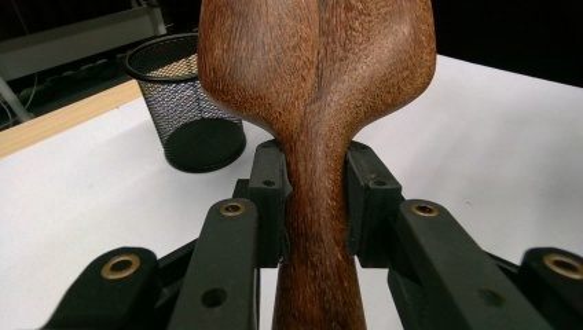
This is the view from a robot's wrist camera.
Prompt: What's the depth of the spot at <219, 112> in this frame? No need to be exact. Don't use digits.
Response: Twenty-five centimetres

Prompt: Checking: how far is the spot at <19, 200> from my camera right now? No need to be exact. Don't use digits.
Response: Twenty-six centimetres

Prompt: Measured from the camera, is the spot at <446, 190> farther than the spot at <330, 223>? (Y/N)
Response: Y

